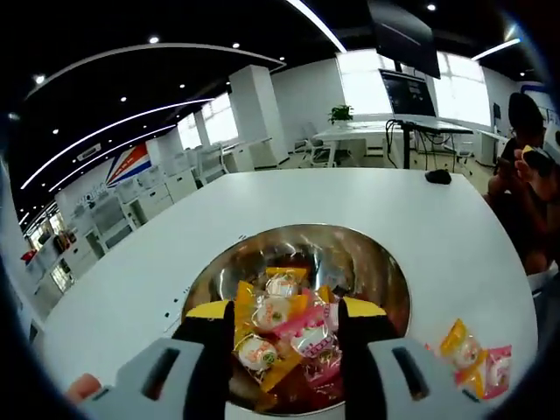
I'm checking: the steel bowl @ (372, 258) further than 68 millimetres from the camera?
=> Yes.
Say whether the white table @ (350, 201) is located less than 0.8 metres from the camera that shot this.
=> Yes.
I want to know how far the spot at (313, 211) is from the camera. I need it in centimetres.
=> Approx. 43.6 centimetres.
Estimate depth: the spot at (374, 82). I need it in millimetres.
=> Approx. 3197 millimetres.
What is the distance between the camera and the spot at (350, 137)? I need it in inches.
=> Approx. 72.0 inches.
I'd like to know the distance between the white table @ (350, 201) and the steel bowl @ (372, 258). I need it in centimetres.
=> Approx. 29.5 centimetres.
